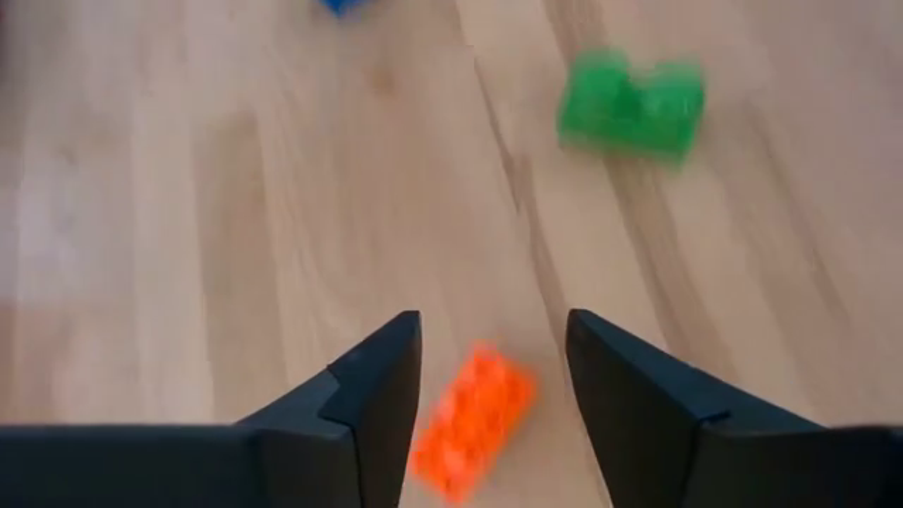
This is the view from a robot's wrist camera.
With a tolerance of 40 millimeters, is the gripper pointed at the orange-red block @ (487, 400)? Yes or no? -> No
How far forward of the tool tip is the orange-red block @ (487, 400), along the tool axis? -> About 6.6 centimeters
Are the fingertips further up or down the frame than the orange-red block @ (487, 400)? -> Up
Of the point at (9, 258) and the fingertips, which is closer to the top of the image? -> The point at (9, 258)
